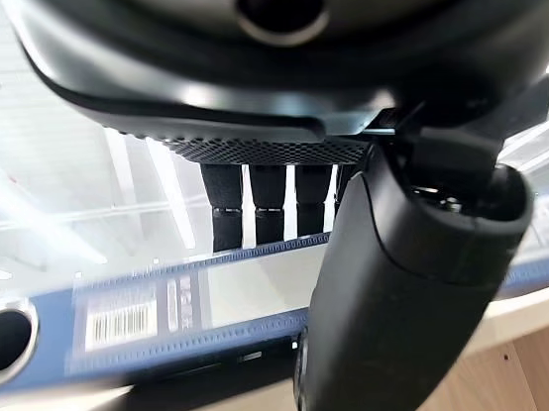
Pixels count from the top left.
Distance from camera: which is greater, the spot at pixel (13, 280) or the spot at pixel (133, 325)? Answer in a sentence.
Answer:
For the spot at pixel (13, 280) versus the spot at pixel (133, 325), the deeper object is the spot at pixel (13, 280).
What's the distance from my viewpoint to the spot at pixel (416, 189) (centimetres)? Answer in a sentence.
Answer:
The camera is separated from the spot at pixel (416, 189) by 5.8 cm.
what is distance between the spot at pixel (133, 325) and the spot at pixel (95, 397)
[centimetres] Answer in a sentence.
Answer:
distance from the spot at pixel (133, 325) to the spot at pixel (95, 397) is roughly 2.4 cm
What's the camera depth reading for the spot at pixel (95, 397) (centimetres)? Answer in a sentence.
Answer:
In camera coordinates, the spot at pixel (95, 397) has a depth of 9.9 cm.
Is the spot at pixel (222, 116) located more distant from the camera compared to the spot at pixel (317, 261)?
Answer:
No
does the spot at pixel (388, 126) exceed 10 cm in distance from the camera
Answer:
No
